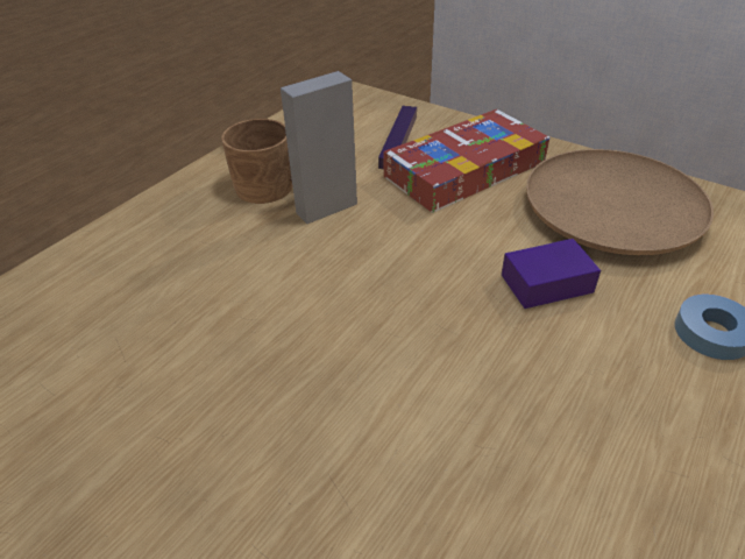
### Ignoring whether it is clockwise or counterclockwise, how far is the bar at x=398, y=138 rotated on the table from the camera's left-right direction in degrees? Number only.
76

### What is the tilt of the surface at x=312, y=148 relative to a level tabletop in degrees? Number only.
90

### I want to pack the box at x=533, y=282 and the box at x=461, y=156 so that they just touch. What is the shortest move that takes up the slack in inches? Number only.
5

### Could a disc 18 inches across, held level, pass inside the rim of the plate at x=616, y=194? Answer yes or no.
no

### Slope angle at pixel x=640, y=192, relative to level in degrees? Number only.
0

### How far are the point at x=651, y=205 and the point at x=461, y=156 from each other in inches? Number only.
10

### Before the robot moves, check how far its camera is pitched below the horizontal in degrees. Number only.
42

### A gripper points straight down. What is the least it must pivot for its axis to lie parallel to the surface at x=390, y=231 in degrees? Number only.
90

